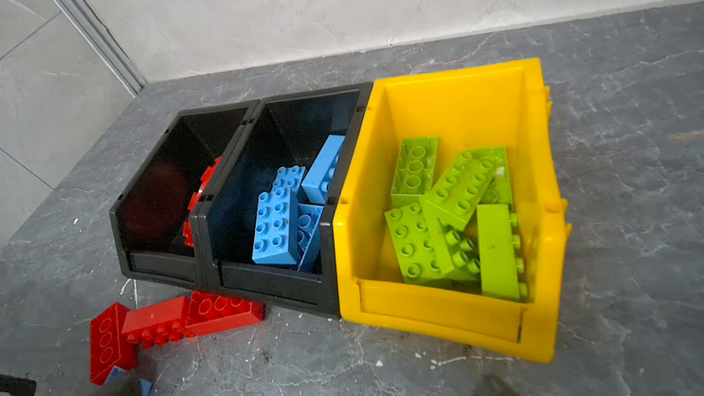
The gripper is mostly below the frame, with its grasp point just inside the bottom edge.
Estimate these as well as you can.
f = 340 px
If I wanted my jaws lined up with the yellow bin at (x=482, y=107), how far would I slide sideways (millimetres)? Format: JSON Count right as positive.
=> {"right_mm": 140}
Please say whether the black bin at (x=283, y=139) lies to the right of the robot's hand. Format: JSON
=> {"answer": false}
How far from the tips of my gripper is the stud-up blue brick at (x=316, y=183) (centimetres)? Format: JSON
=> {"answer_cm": 22.0}
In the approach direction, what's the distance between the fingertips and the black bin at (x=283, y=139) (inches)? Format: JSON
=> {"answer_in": 11.5}
